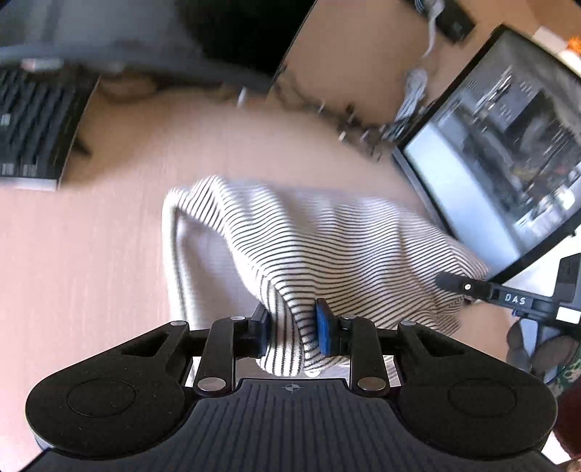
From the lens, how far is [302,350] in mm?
131

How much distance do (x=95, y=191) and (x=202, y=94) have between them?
0.234 m

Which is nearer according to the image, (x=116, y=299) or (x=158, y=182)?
(x=116, y=299)

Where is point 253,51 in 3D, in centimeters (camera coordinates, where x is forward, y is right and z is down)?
(19.5, -3.1, -15.9)

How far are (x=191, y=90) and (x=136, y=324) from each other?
33.2 cm

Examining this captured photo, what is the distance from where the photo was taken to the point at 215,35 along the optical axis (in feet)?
0.577

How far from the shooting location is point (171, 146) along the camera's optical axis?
26.7 cm

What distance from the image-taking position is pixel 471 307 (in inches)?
15.04

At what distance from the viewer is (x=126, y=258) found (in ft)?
0.589

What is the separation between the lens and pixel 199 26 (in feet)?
0.545

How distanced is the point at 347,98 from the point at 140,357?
1.780 ft

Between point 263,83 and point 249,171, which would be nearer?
point 263,83

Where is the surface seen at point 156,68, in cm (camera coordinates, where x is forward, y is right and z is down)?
(18.3, -11.5, -14.4)

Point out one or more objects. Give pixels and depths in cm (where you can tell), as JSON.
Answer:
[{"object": "black keyboard", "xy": [32, 127]}, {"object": "dark monitor", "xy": [225, 32], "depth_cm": 17.6}, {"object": "wooden desk", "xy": [90, 254], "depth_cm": 16.5}]

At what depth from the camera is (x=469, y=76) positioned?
364 millimetres

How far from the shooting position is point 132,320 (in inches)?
6.23

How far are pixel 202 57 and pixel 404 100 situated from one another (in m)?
0.469

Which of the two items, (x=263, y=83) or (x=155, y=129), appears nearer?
(x=263, y=83)
